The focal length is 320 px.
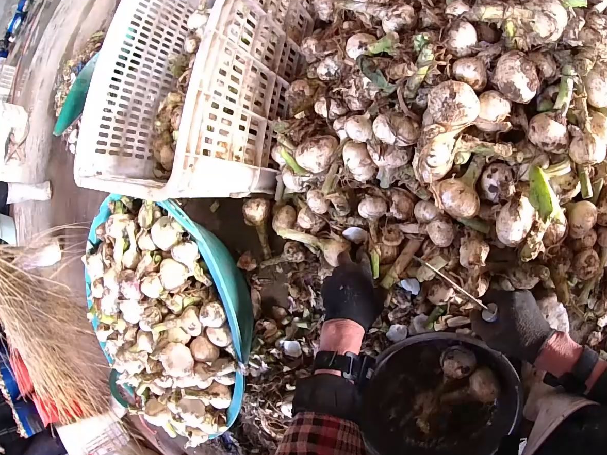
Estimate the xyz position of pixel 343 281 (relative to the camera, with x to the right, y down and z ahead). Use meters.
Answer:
(0.055, 0.075, 0.437)

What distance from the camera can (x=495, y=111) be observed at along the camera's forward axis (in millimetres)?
282

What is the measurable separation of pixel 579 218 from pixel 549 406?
246 mm

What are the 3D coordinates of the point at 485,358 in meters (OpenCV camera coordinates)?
(0.291, 0.223, 0.430)

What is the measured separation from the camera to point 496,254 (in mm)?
417

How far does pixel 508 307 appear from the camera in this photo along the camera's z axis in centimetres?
30.7

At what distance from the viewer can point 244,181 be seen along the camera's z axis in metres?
0.519

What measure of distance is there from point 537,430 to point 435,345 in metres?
0.258

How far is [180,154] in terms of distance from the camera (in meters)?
0.364

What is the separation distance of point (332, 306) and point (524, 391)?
1.100 ft

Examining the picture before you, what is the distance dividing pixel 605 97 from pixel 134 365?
0.849 m

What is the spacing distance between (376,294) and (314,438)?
0.230m

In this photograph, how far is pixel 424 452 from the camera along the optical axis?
0.440m

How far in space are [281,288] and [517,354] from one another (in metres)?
0.451

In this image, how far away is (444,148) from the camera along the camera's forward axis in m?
0.299

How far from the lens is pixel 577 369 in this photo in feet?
0.724

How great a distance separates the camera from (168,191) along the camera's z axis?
14.79 inches

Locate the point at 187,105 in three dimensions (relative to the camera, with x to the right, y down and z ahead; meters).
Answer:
(-0.151, -0.146, 0.356)
